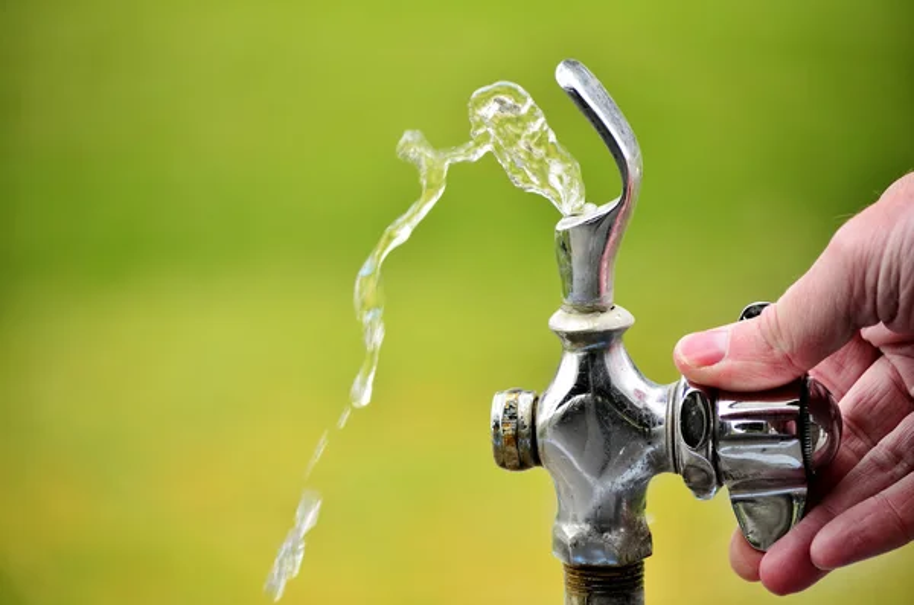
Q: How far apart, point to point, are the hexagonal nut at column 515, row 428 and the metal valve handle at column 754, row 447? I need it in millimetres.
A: Roughly 66 millimetres
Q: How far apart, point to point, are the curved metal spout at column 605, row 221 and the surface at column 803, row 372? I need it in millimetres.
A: Roughly 72 millimetres
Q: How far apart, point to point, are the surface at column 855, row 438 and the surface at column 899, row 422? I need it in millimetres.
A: Roughly 15 millimetres
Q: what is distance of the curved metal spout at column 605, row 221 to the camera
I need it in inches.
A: Roughly 19.5 inches
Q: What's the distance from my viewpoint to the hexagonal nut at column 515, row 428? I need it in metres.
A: Roughly 0.514 metres
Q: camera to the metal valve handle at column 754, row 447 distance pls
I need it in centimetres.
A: Roughly 49.1 centimetres
